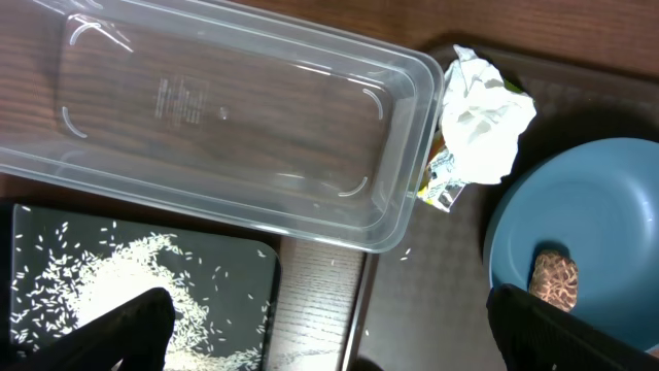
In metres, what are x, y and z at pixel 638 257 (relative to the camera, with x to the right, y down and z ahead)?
(0.298, 0.069, 0.322)

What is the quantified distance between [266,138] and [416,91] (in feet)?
0.471

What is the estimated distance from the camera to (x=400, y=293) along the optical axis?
0.332 meters

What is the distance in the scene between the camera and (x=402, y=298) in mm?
333

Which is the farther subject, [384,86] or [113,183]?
[384,86]

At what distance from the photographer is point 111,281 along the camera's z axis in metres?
0.327

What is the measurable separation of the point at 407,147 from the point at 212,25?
0.185 meters

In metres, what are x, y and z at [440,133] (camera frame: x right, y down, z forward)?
(0.094, -0.046, 0.292)

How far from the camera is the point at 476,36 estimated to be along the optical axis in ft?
0.973

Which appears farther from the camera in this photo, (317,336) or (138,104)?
(317,336)

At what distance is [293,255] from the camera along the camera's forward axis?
0.328 metres

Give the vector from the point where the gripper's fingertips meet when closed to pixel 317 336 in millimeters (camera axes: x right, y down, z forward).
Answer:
(-14, 120, 246)

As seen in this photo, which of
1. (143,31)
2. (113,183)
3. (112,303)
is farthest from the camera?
(112,303)

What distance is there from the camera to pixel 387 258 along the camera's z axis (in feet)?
1.071

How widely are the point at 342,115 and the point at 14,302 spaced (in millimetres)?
371

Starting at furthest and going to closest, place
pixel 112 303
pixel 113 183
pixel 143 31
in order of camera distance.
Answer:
pixel 112 303
pixel 143 31
pixel 113 183

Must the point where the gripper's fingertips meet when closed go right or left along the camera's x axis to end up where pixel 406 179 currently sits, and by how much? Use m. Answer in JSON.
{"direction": "right", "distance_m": 0.051}

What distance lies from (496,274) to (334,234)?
19.0 cm

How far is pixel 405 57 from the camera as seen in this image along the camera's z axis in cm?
20.6

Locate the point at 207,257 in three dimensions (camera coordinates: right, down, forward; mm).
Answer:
(-121, 69, 324)

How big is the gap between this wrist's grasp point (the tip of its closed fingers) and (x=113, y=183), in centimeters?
20.9

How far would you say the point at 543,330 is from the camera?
0.237ft

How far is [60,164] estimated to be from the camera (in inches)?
9.20

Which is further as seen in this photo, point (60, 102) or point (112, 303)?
point (112, 303)

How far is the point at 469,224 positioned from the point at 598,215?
126 mm

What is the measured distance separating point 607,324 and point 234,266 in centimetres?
36.5

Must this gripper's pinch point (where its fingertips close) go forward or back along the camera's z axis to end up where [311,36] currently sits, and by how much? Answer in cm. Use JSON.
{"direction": "forward", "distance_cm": 12.5}
